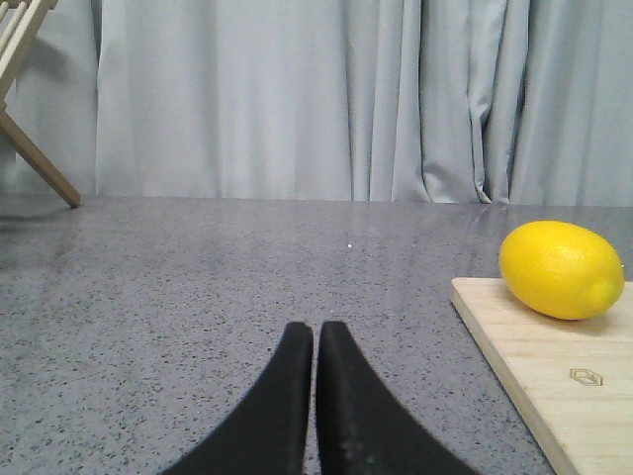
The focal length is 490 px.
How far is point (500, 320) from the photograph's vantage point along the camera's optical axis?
33.6cm

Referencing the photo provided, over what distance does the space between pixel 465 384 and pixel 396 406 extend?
244mm

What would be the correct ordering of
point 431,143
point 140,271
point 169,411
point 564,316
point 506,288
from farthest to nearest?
point 431,143
point 140,271
point 506,288
point 564,316
point 169,411

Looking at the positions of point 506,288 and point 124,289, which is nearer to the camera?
point 506,288

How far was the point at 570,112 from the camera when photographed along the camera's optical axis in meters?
0.71

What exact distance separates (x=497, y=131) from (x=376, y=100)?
176 millimetres

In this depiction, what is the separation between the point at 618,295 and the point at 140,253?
41.0 cm

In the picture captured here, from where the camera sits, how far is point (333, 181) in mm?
718

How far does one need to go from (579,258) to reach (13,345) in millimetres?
371

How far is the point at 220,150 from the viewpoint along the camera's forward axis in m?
0.71

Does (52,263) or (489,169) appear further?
(489,169)

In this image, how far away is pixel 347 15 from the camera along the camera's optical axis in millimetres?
667

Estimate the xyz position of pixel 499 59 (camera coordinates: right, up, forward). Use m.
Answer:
(0.244, 0.211, 0.656)

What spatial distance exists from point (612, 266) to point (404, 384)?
0.498ft

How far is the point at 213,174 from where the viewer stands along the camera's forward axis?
0.72 m

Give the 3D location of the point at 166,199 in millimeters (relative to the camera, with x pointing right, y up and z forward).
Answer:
(-218, 26, 707)

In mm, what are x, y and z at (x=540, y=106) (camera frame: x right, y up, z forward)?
(308, 153, 677)

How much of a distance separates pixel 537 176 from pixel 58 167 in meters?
0.69

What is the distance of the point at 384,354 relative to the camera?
12.71 inches

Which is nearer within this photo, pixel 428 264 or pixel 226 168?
pixel 428 264

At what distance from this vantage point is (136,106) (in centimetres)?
67.8

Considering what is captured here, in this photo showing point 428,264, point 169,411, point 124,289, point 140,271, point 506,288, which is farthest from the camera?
point 428,264

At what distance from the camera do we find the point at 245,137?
0.70m
